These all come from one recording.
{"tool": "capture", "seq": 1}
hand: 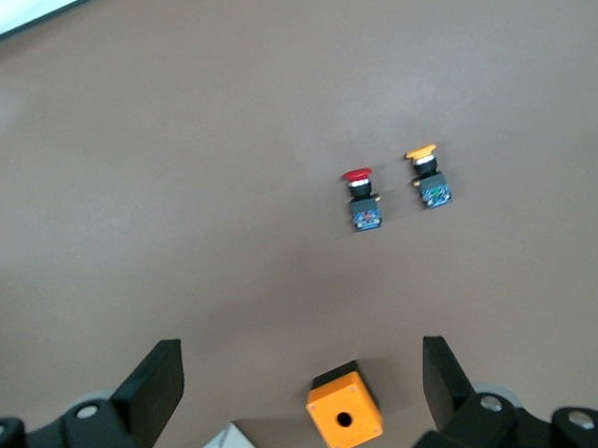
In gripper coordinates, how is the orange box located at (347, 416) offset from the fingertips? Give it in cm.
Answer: right 3.8, then down 27.0, then forward 33.8
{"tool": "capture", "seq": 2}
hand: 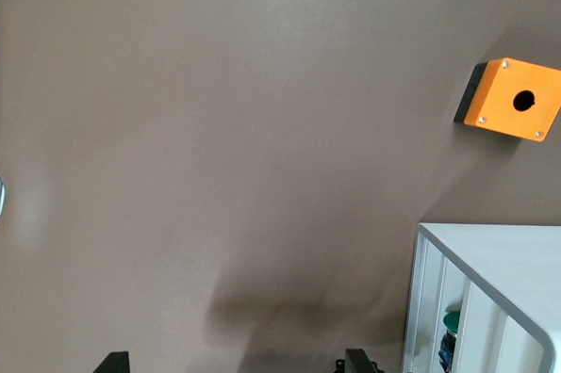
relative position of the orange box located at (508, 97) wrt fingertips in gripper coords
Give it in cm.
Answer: right 28.0, then up 16.9, then forward 24.4
